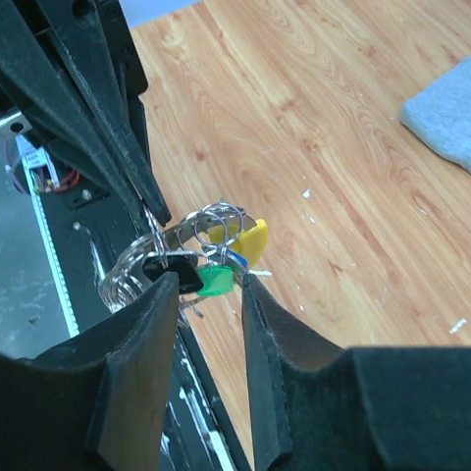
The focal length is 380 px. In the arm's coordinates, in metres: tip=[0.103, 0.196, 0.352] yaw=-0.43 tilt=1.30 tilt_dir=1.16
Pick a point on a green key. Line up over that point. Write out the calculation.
Green key: at (216, 279)
Going straight down, the gripper lands at: (243, 369)
Gap right in the image ~ -0.001 m
Gap up in the image ~ 0.011 m
Image right, in the arm's axes = (cos(yaw), sin(yaw)) = (cos(-0.43), sin(-0.43)) = (0.909, -0.417)
Image up, in the arm's axes = (-sin(yaw), cos(yaw)) = (0.417, 0.909)
Move = gap right * image right + gap up * image up = -0.001 * (0.909, -0.417) + 0.011 * (0.417, 0.909) = (0.004, 0.010) m
Goal = tip + move = (0.103, 0.196) + (0.004, 0.010) = (0.107, 0.206) m
Length of the move = sqrt(0.004**2 + 0.010**2) = 0.011 m
Lined up to begin with (within 0.02 m)? 0.011 < 0.02, so yes
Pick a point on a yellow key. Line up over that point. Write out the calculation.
Yellow key: at (251, 242)
Going straight down, the gripper lands at: (243, 369)
Gap right in the image ~ 0.016 m
Gap up in the image ~ 0.032 m
Image right, in the arm's axes = (cos(yaw), sin(yaw)) = (cos(-0.43), sin(-0.43)) = (0.909, -0.417)
Image up, in the arm's axes = (-sin(yaw), cos(yaw)) = (0.417, 0.909)
Move = gap right * image right + gap up * image up = 0.016 * (0.909, -0.417) + 0.032 * (0.417, 0.909) = (0.028, 0.022) m
Goal = tip + move = (0.103, 0.196) + (0.028, 0.022) = (0.131, 0.218) m
Length of the move = sqrt(0.028**2 + 0.022**2) = 0.036 m
Lined up to begin with (within 0.02 m)? 0.036 >= 0.02, so no
